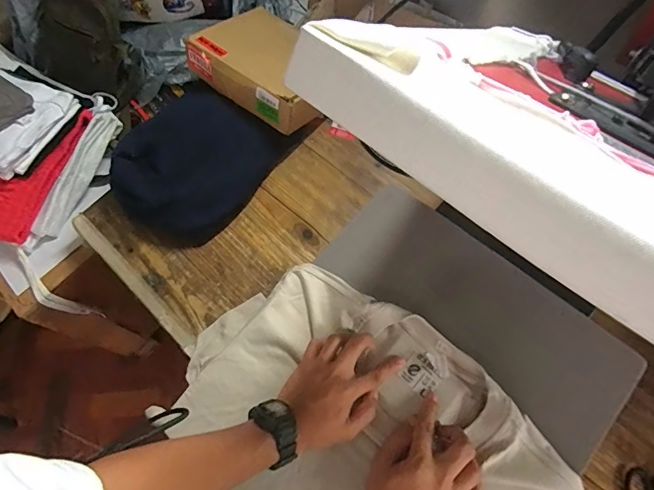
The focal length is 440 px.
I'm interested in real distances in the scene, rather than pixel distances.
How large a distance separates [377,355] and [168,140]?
0.504m

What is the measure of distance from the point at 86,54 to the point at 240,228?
0.516 metres

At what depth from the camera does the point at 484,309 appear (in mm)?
612

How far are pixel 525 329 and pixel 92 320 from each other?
2.967 ft

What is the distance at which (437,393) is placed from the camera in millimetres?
555

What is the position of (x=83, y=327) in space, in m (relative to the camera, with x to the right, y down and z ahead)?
(-0.582, 0.195, 1.027)

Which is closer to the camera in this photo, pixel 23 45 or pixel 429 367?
pixel 429 367

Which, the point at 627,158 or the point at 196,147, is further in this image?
the point at 196,147

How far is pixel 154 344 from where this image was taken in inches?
52.42

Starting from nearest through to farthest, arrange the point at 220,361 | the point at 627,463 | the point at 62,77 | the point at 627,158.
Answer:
the point at 627,158 < the point at 220,361 < the point at 627,463 < the point at 62,77

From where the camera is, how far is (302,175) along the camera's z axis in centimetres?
81.6

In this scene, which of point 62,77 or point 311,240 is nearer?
point 311,240

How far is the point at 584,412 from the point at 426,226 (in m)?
0.282

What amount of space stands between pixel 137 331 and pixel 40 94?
0.682m

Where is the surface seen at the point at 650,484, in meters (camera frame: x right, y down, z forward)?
(0.417, 0.308, 0.644)

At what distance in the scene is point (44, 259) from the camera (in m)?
0.861

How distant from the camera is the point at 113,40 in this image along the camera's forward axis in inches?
33.07

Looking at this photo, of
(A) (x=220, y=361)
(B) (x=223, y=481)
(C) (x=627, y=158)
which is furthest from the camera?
(A) (x=220, y=361)

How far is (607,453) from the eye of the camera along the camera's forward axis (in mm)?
660

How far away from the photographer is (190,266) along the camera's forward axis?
2.483ft

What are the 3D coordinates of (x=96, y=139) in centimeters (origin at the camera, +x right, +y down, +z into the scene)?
(-46.7, -21.3, 83.9)

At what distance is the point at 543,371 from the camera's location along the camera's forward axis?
0.582 meters

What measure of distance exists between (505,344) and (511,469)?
14.1 centimetres
